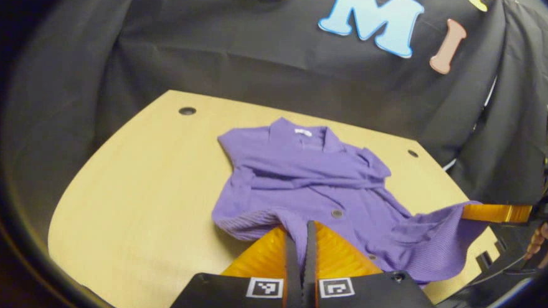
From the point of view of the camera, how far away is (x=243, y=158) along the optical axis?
0.417 metres

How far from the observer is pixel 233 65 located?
71.7 centimetres

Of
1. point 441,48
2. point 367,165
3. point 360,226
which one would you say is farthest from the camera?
point 441,48

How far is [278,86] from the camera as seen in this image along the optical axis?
0.759 metres

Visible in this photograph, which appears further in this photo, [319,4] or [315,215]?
[319,4]

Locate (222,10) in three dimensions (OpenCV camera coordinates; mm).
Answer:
(-238, -638, 579)

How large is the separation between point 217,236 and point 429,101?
1071 millimetres

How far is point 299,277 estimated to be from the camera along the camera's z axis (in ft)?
0.253

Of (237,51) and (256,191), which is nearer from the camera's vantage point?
(256,191)

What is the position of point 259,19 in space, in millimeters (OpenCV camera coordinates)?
(-78, -574, 595)

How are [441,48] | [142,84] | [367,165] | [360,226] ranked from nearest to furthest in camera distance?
[360,226]
[367,165]
[441,48]
[142,84]

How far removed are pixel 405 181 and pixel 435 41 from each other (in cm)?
76.3

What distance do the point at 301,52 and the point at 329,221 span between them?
668mm

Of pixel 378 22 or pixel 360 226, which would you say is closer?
pixel 360 226

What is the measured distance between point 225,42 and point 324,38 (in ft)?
1.284

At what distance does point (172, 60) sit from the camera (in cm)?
71.5

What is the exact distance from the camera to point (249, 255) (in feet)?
0.327

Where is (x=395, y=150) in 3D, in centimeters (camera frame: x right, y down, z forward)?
(48.3, -0.7, 69.3)

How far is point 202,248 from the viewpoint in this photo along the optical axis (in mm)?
266

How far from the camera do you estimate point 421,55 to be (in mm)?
599

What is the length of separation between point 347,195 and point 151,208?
404 mm

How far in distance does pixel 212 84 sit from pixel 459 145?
4.753ft

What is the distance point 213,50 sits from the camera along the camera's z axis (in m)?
0.683
